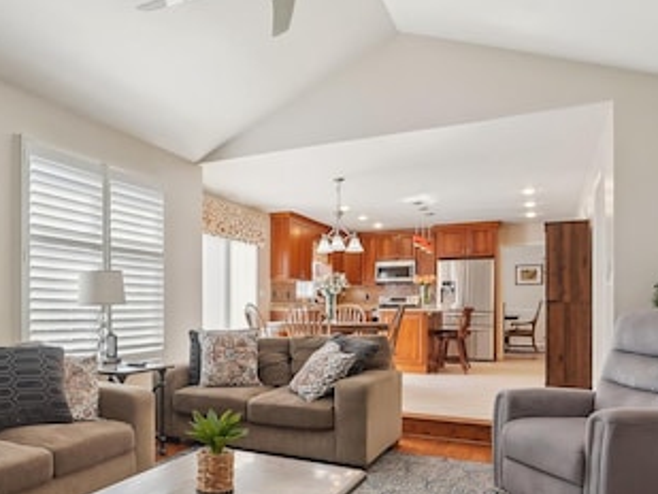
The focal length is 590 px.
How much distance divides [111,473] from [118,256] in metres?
2.10

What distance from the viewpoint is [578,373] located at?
6151 millimetres

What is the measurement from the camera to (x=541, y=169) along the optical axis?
269 inches

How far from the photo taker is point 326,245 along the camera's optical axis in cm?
829

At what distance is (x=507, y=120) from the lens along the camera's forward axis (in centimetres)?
497

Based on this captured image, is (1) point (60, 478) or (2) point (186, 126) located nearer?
(1) point (60, 478)

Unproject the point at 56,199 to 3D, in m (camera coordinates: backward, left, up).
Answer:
(-3.94, 1.96, 0.36)

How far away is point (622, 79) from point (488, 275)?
6453 millimetres

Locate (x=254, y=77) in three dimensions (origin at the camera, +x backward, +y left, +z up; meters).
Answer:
(-4.75, 0.63, 1.33)

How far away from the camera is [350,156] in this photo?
5808mm

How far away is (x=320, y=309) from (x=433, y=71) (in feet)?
16.6

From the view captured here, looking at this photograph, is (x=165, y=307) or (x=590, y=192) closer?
(x=165, y=307)

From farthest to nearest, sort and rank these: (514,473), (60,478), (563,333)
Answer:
(563,333) > (514,473) > (60,478)

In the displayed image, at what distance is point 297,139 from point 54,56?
7.68ft

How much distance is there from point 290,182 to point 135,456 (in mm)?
4223

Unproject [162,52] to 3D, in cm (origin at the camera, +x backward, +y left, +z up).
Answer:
(-395, 114, 132)

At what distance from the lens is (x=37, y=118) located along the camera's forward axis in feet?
12.6

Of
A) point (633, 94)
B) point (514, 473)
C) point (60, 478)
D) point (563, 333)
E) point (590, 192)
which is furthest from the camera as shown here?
point (590, 192)

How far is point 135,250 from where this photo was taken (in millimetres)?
4751

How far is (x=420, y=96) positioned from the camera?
508 cm

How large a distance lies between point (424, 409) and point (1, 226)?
12.8ft

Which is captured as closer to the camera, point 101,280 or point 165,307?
point 101,280

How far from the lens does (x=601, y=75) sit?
15.7ft
